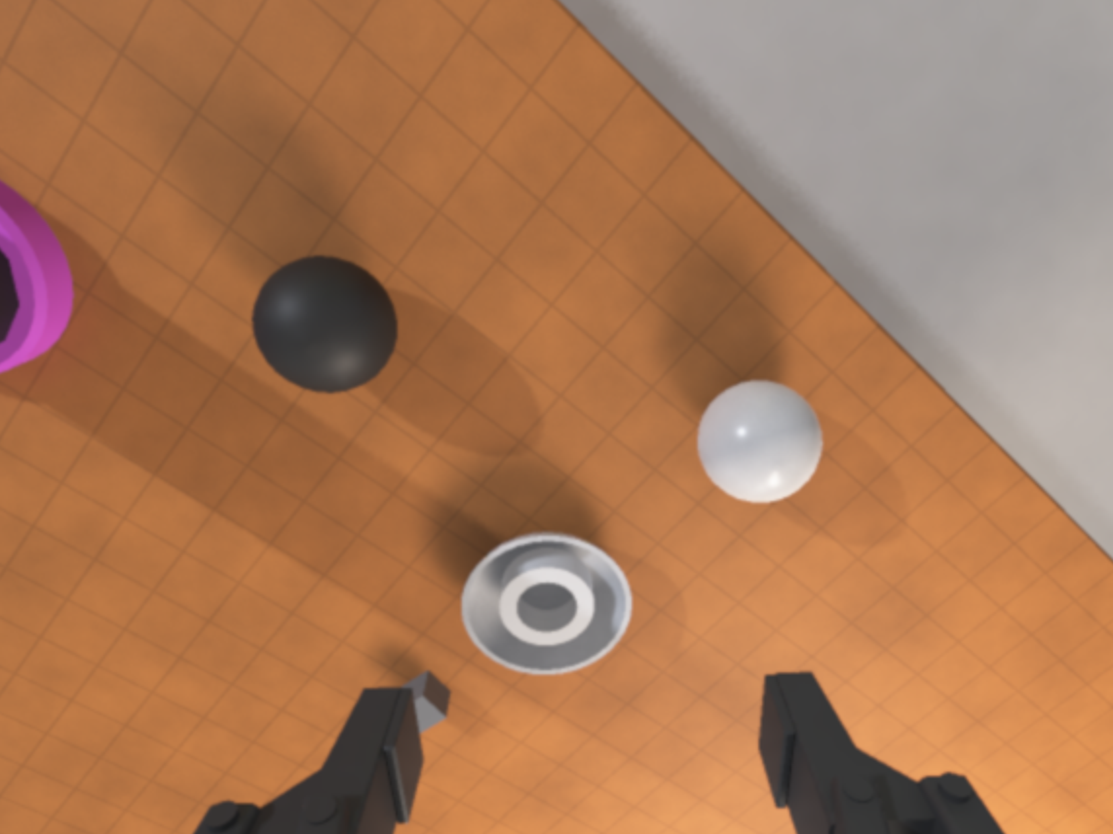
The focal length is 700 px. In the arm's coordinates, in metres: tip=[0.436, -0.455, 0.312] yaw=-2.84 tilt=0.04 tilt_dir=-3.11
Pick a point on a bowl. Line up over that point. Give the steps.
Bowl: at (546, 599)
Spot straight below the gripper: (565, 371)
Error right in the picture ≈ -0.015 m
Error up in the picture ≈ -0.130 m
Picture right, in the arm's axes = (cos(yaw), sin(yaw)) = (cos(-2.84), sin(-2.84)) = (-0.955, -0.297)
Picture up, in the arm's axes = (-sin(yaw), cos(yaw)) = (0.297, -0.955)
Move = error right × picture right + error up × picture up = -0.015 × (-0.955, -0.297) + (-0.130) × (0.297, -0.955) = (-0.024, 0.129) m
Target = tip + move = (0.436, -0.455) + (-0.024, 0.129) = (0.412, -0.326) m
Distance to move = √((-0.024)² + 0.129²) = 0.131 m
Lined up already (within 0.02 m)? 0.131 ≥ 0.02, so no
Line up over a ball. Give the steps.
Ball: at (759, 441)
Spot straight below the gripper: (565, 371)
Error right in the picture ≈ 0.082 m
Error up in the picture ≈ -0.017 m
Picture right, in the arm's axes = (cos(yaw), sin(yaw)) = (cos(-2.84), sin(-2.84)) = (-0.955, -0.297)
Picture up, in the arm's axes = (-sin(yaw), cos(yaw)) = (0.297, -0.955)
Move = error right × picture right + error up × picture up = 0.082 × (-0.955, -0.297) + (-0.017) × (0.297, -0.955) = (-0.083, -0.008) m
Target = tip + move = (0.436, -0.455) + (-0.083, -0.008) = (0.353, -0.463) m
Distance to move = √((-0.083)² + (-0.008)²) = 0.083 m
Lined up already (within 0.02 m)? 0.083 ≥ 0.02, so no
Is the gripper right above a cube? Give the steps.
Cube: at (429, 700)
Spot straight below the gripper: (565, 371)
Error right in the picture ≈ -0.083 m
Error up in the picture ≈ -0.183 m
Picture right, in the arm's axes = (cos(yaw), sin(yaw)) = (cos(-2.84), sin(-2.84)) = (-0.955, -0.297)
Picture up, in the arm's axes = (-sin(yaw), cos(yaw)) = (0.297, -0.955)
Move = error right × picture right + error up × picture up = -0.083 × (-0.955, -0.297) + (-0.183) × (0.297, -0.955) = (0.025, 0.199) m
Target = tip + move = (0.436, -0.455) + (0.025, 0.199) = (0.461, -0.256) m
Distance to move = √(0.025² + 0.199²) = 0.201 m
Lined up (within 0.02 m)? 0.201 ≥ 0.02, so no
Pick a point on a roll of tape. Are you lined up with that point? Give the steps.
Roll of tape: at (546, 620)
Spot straight below the gripper: (565, 371)
Error right in the picture ≈ -0.015 m
Error up in the picture ≈ -0.137 m
Picture right, in the arm's axes = (cos(yaw), sin(yaw)) = (cos(-2.84), sin(-2.84)) = (-0.955, -0.297)
Picture up, in the arm's axes = (-sin(yaw), cos(yaw)) = (0.297, -0.955)
Move = error right × picture right + error up × picture up = -0.015 × (-0.955, -0.297) + (-0.137) × (0.297, -0.955) = (-0.026, 0.135) m
Target = tip + move = (0.436, -0.455) + (-0.026, 0.135) = (0.410, -0.320) m
Distance to move = √((-0.026)² + 0.135²) = 0.137 m
Lined up (within 0.02 m)? 0.137 ≥ 0.02, so no
